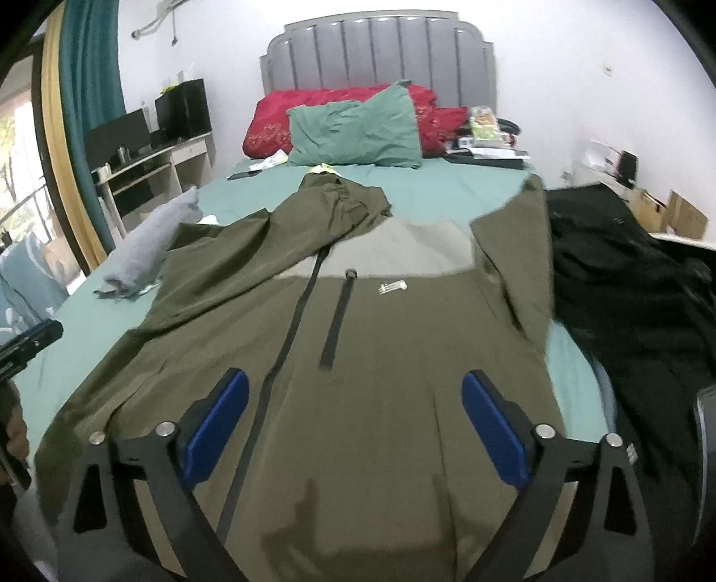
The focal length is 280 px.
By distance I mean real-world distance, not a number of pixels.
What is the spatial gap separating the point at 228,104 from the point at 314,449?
218.3cm

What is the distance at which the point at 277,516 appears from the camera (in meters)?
0.172

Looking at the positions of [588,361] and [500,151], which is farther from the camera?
[500,151]

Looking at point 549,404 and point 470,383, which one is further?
point 549,404

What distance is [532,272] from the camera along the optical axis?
32.7cm

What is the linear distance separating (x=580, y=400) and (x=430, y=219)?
1.532 feet

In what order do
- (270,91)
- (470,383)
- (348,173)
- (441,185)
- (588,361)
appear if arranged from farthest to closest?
(270,91) → (348,173) → (441,185) → (588,361) → (470,383)

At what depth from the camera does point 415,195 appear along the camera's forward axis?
70.0 centimetres

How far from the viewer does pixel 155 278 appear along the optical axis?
0.485m

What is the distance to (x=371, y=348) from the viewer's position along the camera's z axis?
31.4 cm

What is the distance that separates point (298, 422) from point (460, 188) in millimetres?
753

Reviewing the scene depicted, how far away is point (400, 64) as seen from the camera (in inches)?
47.07

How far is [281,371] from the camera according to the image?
0.988 ft

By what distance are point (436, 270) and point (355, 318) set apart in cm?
14.7

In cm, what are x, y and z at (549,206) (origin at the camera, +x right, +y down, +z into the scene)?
(36.5, -16.8, 40.5)

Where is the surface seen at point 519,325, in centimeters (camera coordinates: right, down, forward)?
(19.7, 3.6, 28.9)

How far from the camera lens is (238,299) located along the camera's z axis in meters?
0.414

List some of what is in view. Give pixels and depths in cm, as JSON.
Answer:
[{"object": "black zip", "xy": [287, 340], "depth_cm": 33.9}, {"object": "paler chest panel", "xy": [403, 251], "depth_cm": 45.5}]
